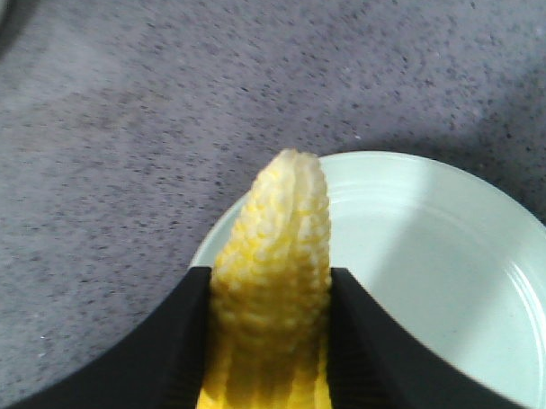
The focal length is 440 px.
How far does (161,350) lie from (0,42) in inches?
13.57

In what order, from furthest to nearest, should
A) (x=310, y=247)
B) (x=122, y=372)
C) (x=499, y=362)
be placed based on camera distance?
(x=499, y=362) → (x=310, y=247) → (x=122, y=372)

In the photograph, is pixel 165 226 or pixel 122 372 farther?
pixel 165 226

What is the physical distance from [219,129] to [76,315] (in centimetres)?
14.4

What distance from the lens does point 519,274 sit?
0.642ft

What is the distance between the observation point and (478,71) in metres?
0.226

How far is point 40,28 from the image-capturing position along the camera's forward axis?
0.320 metres

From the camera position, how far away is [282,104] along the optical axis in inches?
10.11

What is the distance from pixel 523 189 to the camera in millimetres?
212

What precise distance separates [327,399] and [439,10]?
220 millimetres

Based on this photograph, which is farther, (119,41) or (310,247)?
(119,41)

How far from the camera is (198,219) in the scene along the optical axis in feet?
0.855

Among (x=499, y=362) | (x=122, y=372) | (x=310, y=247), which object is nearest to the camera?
(x=122, y=372)

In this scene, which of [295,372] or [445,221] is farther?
[445,221]

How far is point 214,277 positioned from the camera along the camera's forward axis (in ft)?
0.349

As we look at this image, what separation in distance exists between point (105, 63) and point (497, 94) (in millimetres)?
241

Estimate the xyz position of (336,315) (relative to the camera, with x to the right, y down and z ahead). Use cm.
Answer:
(1.4, 2.4, 9.9)

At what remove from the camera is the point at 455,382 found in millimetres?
70

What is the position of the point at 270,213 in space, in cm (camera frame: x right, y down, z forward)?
(-0.1, 0.2, 10.0)

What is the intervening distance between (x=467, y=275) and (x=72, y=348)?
0.229 metres

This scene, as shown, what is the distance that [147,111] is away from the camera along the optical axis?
28.4 centimetres

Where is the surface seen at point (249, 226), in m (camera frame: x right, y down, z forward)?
(-0.005, 0.005, 0.102)

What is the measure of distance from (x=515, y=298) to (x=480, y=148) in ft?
0.237
